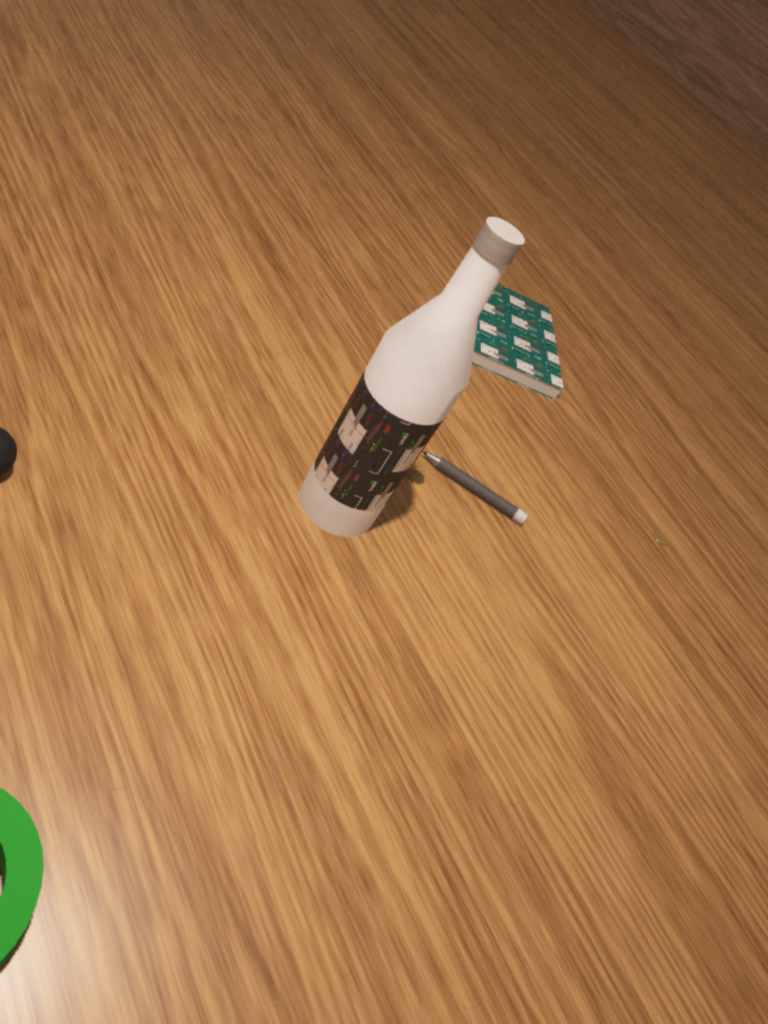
[request] Where along the depth axis is the book located at 518,342, counting from the camera?
[reply] Close to 1032 millimeters.
[request] Where along the depth axis is the bottle located at 405,393, counting from the camera?
[reply] Close to 568 millimeters.
[request] Where along the depth axis is the marker located at 477,488, counting from the camera?
[reply] Close to 803 millimeters.
[request] Where along the depth axis is the spot at 550,193, counting from the camera?
[reply] Close to 1543 millimeters.
[request] Where along the depth axis is the spot at 522,905, counting from the camera?
[reply] Close to 539 millimeters.
